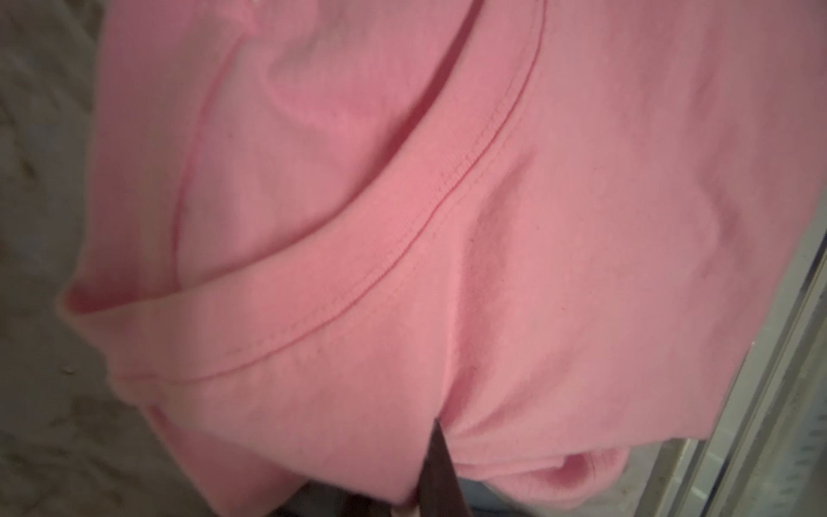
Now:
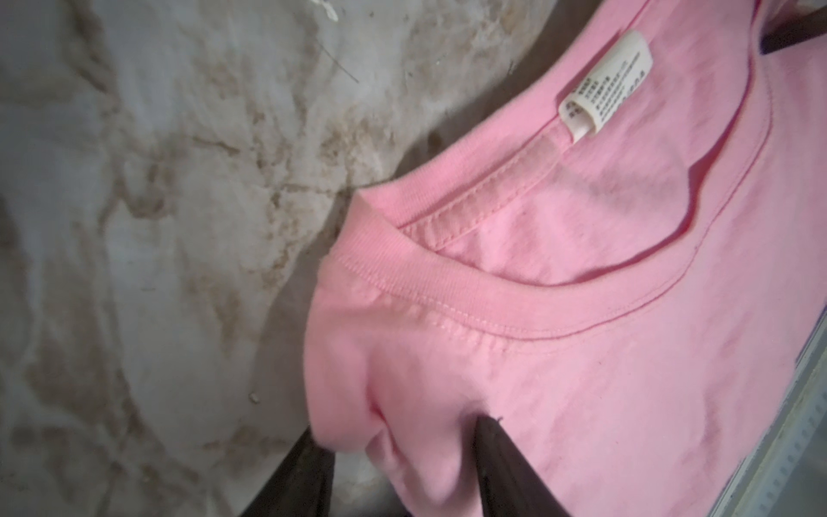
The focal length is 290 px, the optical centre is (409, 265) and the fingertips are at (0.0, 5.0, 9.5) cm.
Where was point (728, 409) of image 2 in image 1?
[742, 179]
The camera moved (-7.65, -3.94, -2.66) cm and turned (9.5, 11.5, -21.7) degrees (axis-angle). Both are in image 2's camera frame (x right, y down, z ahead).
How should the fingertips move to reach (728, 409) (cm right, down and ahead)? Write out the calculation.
Match in image 1: (742, 179)
Lens distortion: small
Without the rotation = (742, 179) rotated by (-9.5, -11.5, 21.7) degrees = (630, 334)
Parallax in x = 630 − 728 = -98 px
Pixels from centre = 630 − 409 = 221 px
Depth = (focal length × move right − pixels from centre × move ahead) ÷ parallax = (290 × (-7.65) − 221 × (-2.66)) ÷ (-98) = (-2218.5 − (-587.86)) ÷ (-98) = -1630.64 ÷ (-98) = 16.6 cm
Right of the camera ≈ 18.4 cm
Down from the camera ≈ 7.7 cm
From the fingertips = (right, down, depth) − fingertips = (18.4, 7.7, 16.6) − (0.0, 5.0, 9.5) = (18.4, 2.7, 7.1) cm
Between the fingers? no
